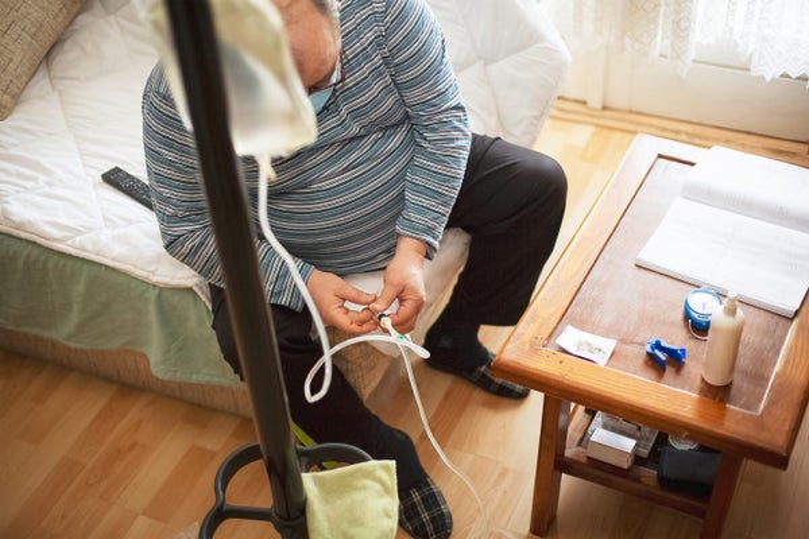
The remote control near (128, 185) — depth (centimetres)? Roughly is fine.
Estimated at 303 cm.
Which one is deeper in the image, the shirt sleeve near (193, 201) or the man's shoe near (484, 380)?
The farther one is the man's shoe.
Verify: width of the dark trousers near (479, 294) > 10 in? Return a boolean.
true
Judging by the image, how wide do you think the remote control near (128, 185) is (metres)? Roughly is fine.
Probably around 0.04 m.
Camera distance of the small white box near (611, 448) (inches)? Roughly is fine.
Somewhere near 104 in.
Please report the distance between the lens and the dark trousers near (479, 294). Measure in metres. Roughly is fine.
Close to 3.00 m.
